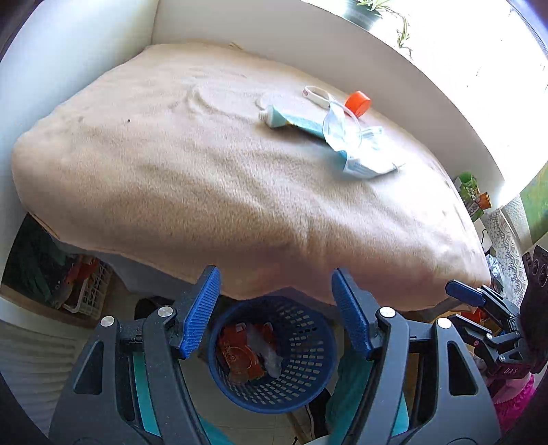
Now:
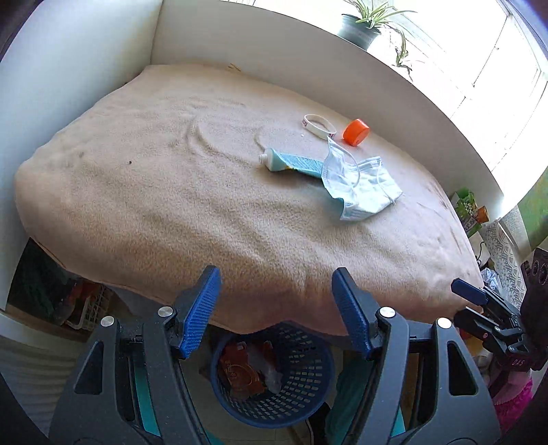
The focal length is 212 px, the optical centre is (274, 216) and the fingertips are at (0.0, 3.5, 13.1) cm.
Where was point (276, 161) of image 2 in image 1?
[276, 117]
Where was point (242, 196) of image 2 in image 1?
[241, 147]
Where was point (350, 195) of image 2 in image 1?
[352, 152]
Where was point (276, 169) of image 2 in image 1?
[276, 125]
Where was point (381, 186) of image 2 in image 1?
[384, 152]
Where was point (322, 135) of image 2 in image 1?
[323, 103]
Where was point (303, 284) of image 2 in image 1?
[306, 235]
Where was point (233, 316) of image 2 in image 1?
[229, 276]
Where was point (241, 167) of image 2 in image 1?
[241, 124]
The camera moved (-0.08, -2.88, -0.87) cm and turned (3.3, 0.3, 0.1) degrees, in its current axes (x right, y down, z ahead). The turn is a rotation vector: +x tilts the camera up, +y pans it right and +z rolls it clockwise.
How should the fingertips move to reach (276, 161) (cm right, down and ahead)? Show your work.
In image 1: (276, 117)
Lens distortion: too large to triangulate
Depth: about 18.7 cm
Right of the camera: about 0.2 cm
Down from the camera: about -5.0 cm
From the fingertips = (right, down, depth) - fingertips = (0.2, -5.0, 18.7) - (0.0, 3.5, 13.1) = (0.2, -8.5, 5.6) cm
Between the fingers? no
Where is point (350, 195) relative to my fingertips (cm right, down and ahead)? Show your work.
In image 1: (352, 152)
Lens distortion: too large to triangulate
Depth: about 19.6 cm
Right of the camera: about 7.3 cm
Down from the camera: about -2.0 cm
From the fingertips = (right, down, depth) - fingertips = (7.3, -2.0, 19.6) - (0.0, 3.5, 13.1) = (7.3, -5.5, 6.5) cm
Between the fingers? no
